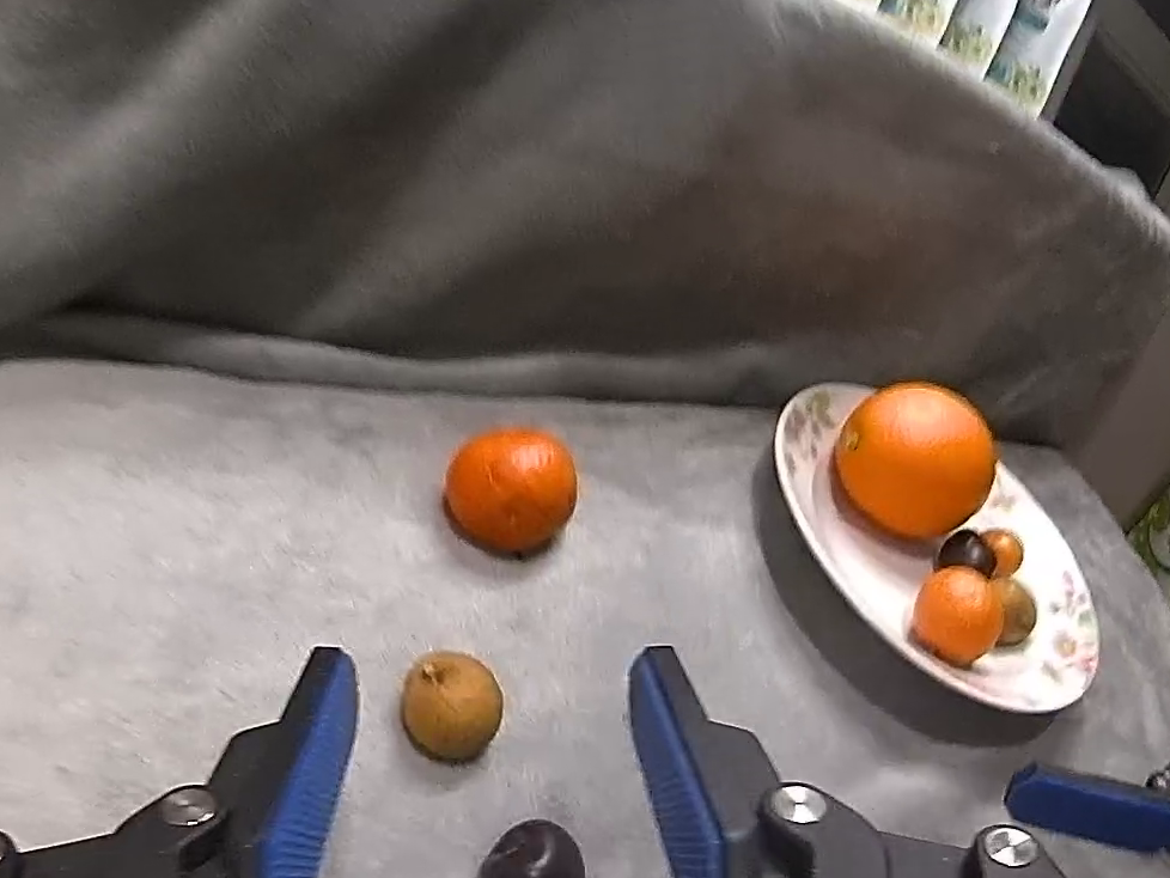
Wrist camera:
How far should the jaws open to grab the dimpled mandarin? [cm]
around 4.1cm

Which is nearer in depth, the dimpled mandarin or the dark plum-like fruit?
the dark plum-like fruit

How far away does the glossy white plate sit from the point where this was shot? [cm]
around 22.2cm

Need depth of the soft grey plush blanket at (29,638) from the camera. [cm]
around 16.3cm

